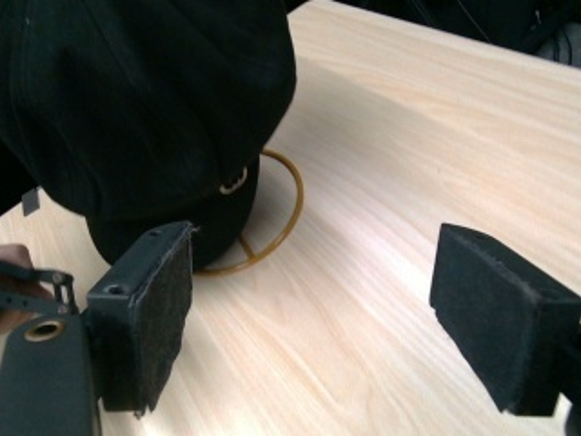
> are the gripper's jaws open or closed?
the jaws are open, with a clear gap between them.
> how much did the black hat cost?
can't tell from the photo
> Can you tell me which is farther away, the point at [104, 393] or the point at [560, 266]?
the point at [560, 266]
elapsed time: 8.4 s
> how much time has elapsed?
8.4 s have elapsed.
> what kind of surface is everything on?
it's a light surface with a wood grain look.
